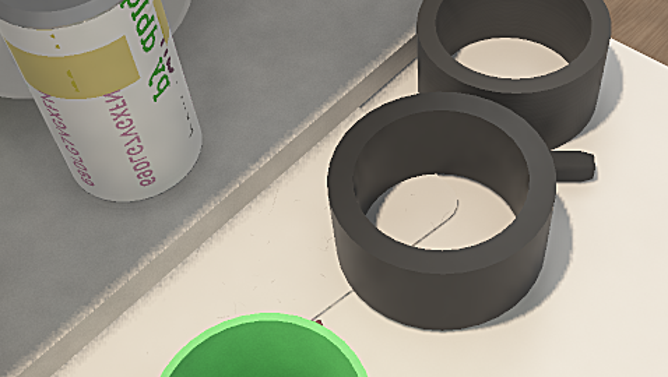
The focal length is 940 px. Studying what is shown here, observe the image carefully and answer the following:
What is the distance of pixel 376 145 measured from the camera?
1.418 feet

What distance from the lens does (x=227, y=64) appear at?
1.647ft

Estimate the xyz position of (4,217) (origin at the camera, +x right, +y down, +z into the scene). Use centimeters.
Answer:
(-15.8, 1.4, 45.4)

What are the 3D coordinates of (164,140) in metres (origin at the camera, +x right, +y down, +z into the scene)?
(-0.077, -0.022, 0.426)

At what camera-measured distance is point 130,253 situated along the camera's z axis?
435 millimetres

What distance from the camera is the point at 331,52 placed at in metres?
0.501

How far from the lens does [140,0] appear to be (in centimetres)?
37.3

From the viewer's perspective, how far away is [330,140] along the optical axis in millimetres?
487

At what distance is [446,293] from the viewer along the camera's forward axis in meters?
0.391

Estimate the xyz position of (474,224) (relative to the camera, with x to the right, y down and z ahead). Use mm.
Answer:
(67, 17, 451)

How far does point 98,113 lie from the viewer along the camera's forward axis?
1.300ft

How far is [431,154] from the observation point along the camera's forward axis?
0.456m
